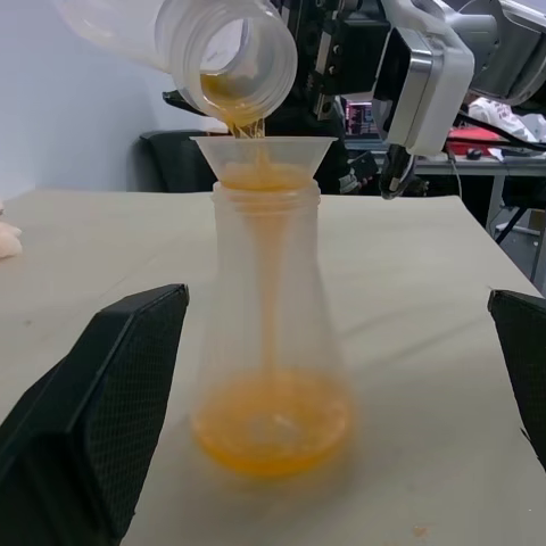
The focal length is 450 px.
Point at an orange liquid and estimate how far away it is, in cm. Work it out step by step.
Pixel: (243, 437)
Edge pixels: (193, 422), (350, 422)
Apparent size = 350 - 193 = 157 px
Real size: about 8.3 cm
Depth = focal length * real size / apparent size = 450 * 8.3 / 157 = 23.8 cm
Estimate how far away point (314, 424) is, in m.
0.235
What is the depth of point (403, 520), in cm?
18.6
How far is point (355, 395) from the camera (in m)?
0.263
